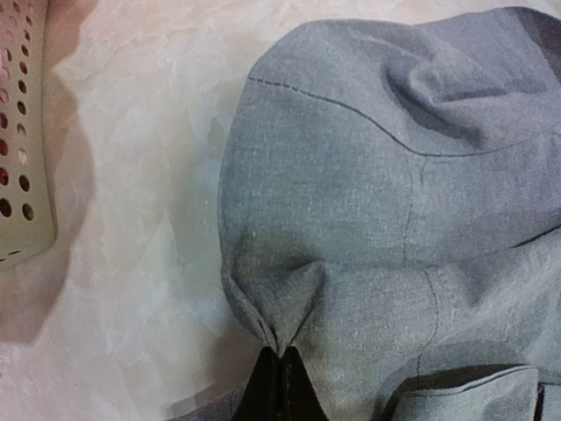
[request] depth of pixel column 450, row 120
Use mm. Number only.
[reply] 128
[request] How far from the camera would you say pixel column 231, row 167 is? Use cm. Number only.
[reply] 12.8
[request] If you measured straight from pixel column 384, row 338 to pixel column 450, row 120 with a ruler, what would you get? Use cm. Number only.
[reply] 10.9
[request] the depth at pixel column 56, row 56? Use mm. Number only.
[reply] 143
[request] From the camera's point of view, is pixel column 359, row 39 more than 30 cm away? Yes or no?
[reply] No.
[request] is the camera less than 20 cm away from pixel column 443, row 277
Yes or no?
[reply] Yes.
